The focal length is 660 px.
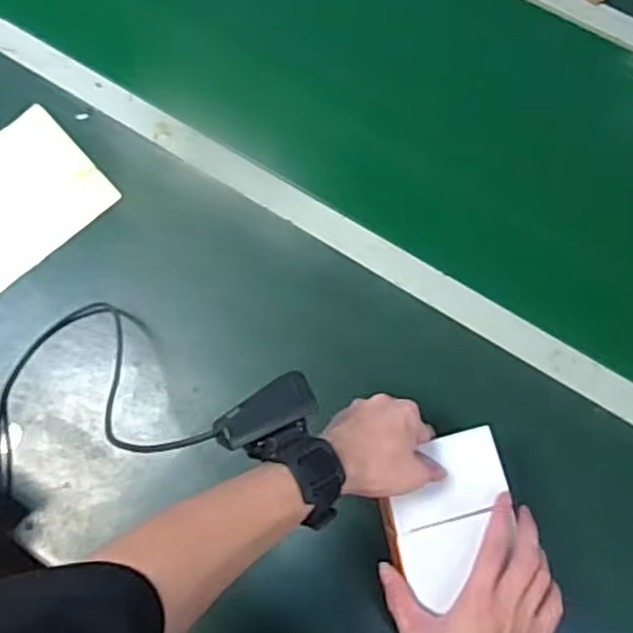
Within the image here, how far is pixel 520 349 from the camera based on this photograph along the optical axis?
69.0 cm

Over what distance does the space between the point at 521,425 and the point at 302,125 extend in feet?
1.487

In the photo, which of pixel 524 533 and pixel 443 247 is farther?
pixel 443 247

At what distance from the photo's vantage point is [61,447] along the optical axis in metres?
0.687

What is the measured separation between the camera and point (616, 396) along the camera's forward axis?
683 millimetres

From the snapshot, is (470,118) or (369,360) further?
(470,118)

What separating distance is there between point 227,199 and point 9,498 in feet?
1.164

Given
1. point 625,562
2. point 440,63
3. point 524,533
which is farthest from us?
point 440,63

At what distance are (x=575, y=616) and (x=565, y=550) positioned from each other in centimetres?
5.4

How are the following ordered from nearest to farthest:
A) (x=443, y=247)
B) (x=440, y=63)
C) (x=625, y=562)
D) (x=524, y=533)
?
1. (x=524, y=533)
2. (x=625, y=562)
3. (x=440, y=63)
4. (x=443, y=247)

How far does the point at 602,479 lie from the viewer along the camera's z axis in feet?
2.172

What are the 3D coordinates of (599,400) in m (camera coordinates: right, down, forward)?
(0.296, 0.079, 0.688)

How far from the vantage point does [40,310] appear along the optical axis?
705mm

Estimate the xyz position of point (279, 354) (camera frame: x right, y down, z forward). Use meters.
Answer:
(-0.034, 0.031, 0.701)

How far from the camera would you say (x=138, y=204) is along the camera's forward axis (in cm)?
73.4

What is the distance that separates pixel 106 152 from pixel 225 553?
0.504 metres

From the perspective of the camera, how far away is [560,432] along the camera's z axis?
0.659 m

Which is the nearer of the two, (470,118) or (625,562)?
(625,562)

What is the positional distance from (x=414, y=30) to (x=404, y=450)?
51.9 centimetres

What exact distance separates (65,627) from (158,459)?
34.8 cm

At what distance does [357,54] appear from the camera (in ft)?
2.572

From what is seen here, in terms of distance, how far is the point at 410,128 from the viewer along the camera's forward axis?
804 millimetres

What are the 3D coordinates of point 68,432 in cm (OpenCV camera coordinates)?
(-23.7, 10.3, 69.0)
